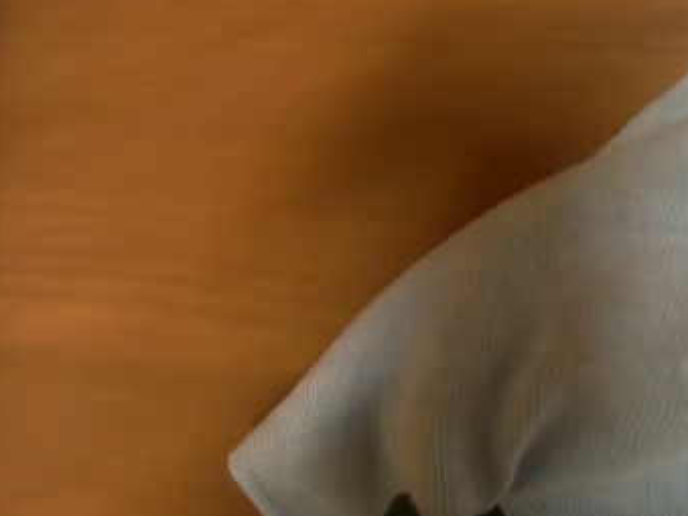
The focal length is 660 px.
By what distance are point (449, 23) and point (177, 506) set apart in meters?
0.092

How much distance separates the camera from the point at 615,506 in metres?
0.087

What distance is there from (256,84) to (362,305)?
0.040 m

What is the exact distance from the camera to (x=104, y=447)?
12.3 cm

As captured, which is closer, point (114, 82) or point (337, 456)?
point (337, 456)

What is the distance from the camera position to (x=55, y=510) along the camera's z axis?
127 millimetres

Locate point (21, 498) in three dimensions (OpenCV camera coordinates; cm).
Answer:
(-5.9, 4.5, 13.0)

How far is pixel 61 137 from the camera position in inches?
5.01

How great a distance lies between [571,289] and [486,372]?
1.7 centimetres

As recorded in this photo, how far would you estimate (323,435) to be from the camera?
103 mm

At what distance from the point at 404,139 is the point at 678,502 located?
6.7 centimetres

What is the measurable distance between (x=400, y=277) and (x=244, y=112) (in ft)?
0.125

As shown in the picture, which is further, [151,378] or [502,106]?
[151,378]

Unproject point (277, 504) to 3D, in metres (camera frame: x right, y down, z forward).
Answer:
(-0.011, 0.040, 0.108)

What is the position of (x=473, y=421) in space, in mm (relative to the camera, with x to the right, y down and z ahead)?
(19, 24, 94)

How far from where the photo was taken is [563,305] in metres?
0.090

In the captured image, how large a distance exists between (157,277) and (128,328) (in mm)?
11

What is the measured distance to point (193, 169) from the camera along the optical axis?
117 millimetres

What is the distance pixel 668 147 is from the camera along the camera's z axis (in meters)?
0.084

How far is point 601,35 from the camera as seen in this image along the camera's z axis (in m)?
0.092
